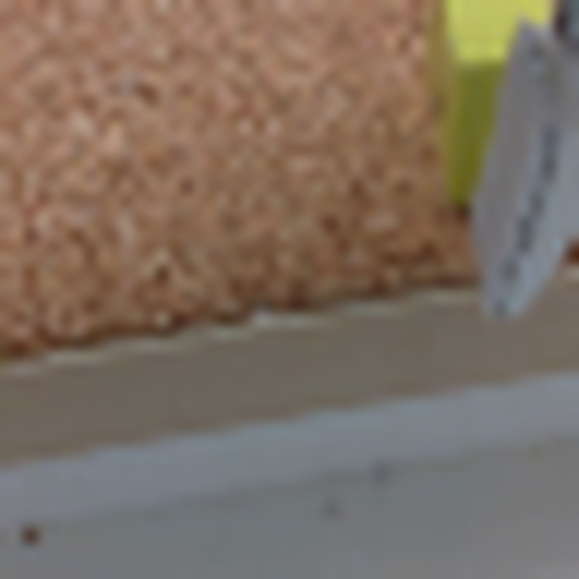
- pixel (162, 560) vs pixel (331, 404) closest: pixel (331, 404)
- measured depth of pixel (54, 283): 0.216 metres
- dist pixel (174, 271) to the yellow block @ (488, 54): 0.065 metres
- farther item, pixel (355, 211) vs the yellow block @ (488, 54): pixel (355, 211)
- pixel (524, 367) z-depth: 0.242 metres
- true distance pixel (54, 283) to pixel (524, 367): 0.090 metres
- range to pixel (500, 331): 0.229 metres
